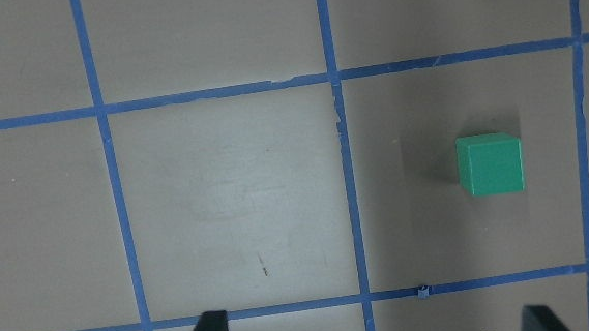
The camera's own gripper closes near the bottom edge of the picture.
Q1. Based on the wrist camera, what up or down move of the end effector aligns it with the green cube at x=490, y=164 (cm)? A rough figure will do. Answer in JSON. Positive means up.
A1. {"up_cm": 1}

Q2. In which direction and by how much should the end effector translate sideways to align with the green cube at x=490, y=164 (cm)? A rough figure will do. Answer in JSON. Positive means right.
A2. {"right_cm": 13}

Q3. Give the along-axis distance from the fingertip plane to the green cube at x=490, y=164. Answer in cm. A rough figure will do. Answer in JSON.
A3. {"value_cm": 28}

